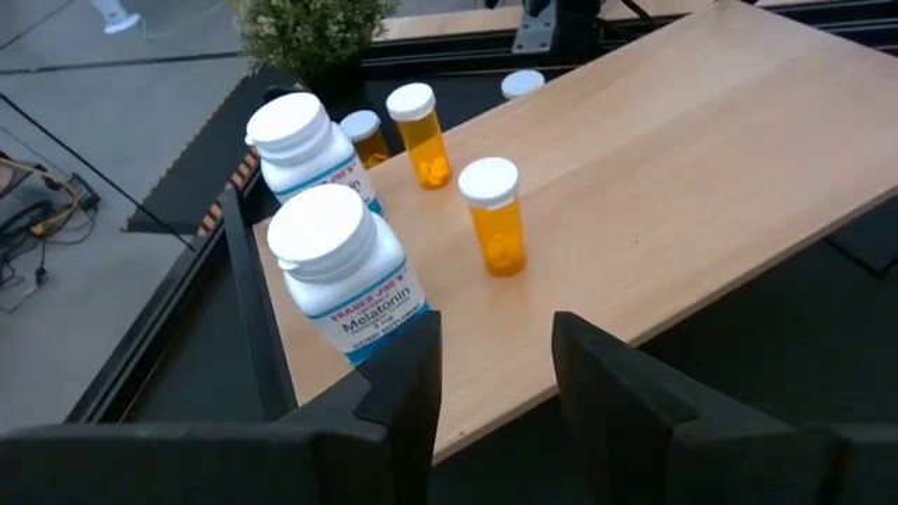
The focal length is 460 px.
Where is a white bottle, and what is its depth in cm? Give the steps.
Position in the image: (354, 288)
Edges: (296, 304), (390, 228)
Span in the image = √((390 − 296)² + (304 − 228)²) = 121 px
Actual span ≈ 4.8 cm
Depth = focal length × actual span / span in the image = 460 × 4.8 / 121 = 18.2 cm
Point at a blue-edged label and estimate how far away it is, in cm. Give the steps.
Position in the image: (362, 321)
Edges: (331, 340), (421, 288)
Span in the image = √((421 − 331)² + (340 − 288)²) = 104 px
Actual span ≈ 4.5 cm
Depth = focal length × actual span / span in the image = 460 × 4.5 / 104 = 19.9 cm
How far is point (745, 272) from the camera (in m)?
0.213
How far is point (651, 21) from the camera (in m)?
0.565
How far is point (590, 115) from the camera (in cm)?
30.5
